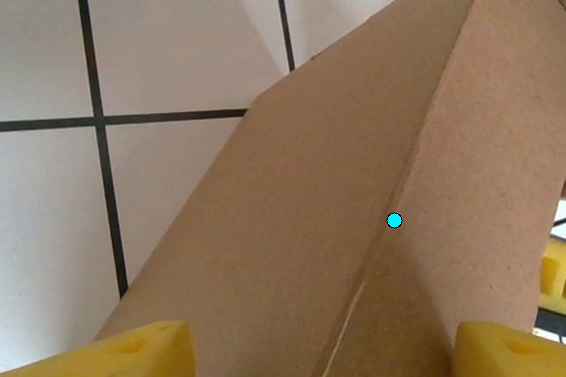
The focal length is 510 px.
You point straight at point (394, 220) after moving 1.3 centimeters right and 2.3 centimeters up.
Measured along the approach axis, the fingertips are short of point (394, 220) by 0.7 centimeters.
